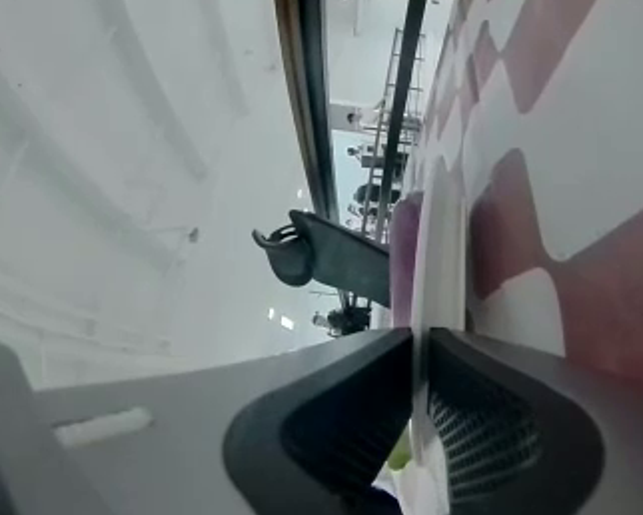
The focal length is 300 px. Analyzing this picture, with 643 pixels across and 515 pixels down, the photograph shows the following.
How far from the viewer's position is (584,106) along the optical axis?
0.224 feet

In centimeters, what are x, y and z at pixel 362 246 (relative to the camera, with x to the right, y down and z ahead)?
(11.5, -3.0, 88.3)

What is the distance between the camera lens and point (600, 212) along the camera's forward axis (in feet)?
0.21

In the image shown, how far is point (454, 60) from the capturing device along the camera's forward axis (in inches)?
11.25

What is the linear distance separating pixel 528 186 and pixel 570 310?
0.06 m

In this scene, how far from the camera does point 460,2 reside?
0.865 ft

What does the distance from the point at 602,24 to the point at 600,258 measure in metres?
0.08

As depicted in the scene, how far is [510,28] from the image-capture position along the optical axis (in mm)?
127

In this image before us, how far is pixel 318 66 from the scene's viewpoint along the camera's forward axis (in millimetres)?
548

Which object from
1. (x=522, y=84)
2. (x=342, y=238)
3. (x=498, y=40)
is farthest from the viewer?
(x=342, y=238)

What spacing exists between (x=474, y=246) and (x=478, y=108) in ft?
0.36

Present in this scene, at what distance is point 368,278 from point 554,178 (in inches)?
38.22

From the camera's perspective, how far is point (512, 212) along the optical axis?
0.427 ft

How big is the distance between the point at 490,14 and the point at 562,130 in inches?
6.48

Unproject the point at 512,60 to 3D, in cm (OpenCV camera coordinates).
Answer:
(10.6, -11.4, 12.7)

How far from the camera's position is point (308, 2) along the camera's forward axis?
41.9 cm

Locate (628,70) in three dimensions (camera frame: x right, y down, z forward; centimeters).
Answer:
(8.4, -5.1, 4.5)

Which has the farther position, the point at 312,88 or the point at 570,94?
the point at 312,88

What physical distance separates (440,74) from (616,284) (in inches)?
17.02

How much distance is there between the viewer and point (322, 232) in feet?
3.07

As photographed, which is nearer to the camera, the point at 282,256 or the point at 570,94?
the point at 570,94

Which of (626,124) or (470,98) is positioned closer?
(626,124)

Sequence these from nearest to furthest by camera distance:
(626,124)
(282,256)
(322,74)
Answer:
1. (626,124)
2. (322,74)
3. (282,256)
